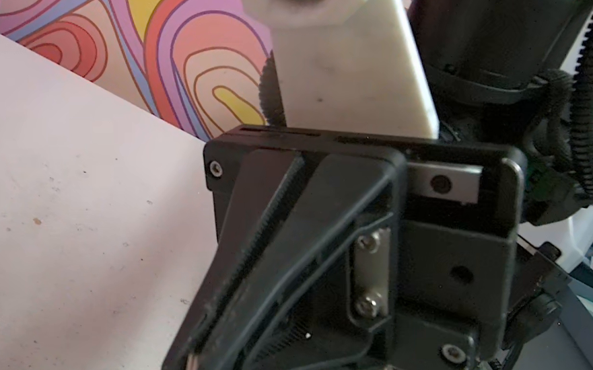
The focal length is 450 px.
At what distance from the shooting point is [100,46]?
65.5 cm

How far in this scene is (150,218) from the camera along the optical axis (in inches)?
16.66

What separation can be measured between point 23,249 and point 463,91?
29.7 cm

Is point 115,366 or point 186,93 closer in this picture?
point 115,366

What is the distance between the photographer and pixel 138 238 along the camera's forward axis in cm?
38.9

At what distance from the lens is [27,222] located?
326mm

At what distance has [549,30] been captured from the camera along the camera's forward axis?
0.195 meters

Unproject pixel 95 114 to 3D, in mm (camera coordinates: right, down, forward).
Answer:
(-255, -85, 531)

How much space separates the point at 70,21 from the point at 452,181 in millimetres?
673

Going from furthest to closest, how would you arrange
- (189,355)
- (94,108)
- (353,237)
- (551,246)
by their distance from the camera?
(94,108)
(551,246)
(353,237)
(189,355)

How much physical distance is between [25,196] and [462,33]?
337 mm

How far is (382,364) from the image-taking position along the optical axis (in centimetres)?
15.8

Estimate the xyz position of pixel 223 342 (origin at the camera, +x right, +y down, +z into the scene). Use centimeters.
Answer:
(-1.8, 3.5, 10.6)

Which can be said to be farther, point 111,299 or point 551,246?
point 551,246

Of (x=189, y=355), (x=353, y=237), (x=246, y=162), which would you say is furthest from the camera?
(x=246, y=162)

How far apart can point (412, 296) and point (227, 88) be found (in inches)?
22.43

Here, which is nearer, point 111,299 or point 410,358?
point 410,358

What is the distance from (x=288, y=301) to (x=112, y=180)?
369 millimetres

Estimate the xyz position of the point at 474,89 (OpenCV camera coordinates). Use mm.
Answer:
(67, -36, 203)

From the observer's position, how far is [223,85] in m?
0.683

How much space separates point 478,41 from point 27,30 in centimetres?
69.3

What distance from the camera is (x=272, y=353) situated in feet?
0.426

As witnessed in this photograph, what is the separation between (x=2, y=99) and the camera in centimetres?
44.3
